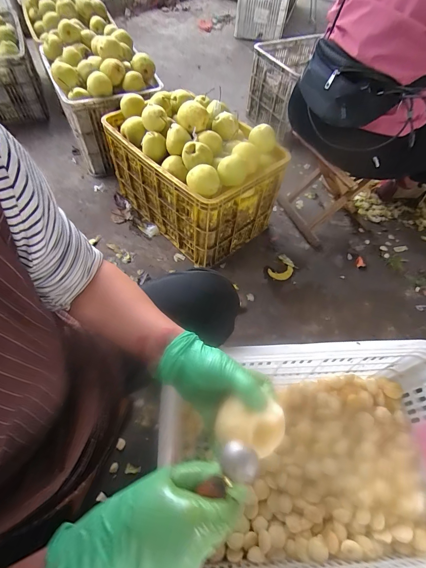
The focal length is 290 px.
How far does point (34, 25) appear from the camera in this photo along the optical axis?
54.27 inches

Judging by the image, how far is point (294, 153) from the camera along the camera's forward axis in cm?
139.8

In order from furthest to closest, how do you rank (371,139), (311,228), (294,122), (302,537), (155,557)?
(311,228)
(294,122)
(371,139)
(302,537)
(155,557)

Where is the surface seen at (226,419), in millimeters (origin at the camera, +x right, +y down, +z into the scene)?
(14, 144, 305)

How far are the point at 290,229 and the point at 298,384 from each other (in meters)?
0.65

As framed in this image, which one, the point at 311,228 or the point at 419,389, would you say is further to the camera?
the point at 311,228

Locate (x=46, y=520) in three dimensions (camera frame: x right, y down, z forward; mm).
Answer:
(-208, 295, 359)

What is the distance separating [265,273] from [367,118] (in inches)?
20.22

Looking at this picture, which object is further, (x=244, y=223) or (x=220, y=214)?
(x=244, y=223)

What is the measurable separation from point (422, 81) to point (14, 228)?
2.954 feet

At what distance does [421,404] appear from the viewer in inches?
22.98

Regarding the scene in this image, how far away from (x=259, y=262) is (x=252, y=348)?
1.795ft

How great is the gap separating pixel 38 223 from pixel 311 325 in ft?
2.77

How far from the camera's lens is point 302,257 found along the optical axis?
41.69 inches

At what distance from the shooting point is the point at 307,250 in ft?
3.54

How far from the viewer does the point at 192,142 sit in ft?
2.59

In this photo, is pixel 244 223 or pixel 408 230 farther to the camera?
pixel 408 230

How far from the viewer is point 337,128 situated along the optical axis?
0.77 metres

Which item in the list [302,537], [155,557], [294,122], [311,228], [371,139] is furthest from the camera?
[311,228]

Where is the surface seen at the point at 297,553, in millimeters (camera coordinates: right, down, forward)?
(161, 517, 551)

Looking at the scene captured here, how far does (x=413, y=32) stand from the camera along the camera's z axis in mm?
601

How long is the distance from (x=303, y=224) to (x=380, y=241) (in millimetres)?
302

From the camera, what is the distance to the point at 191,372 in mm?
328
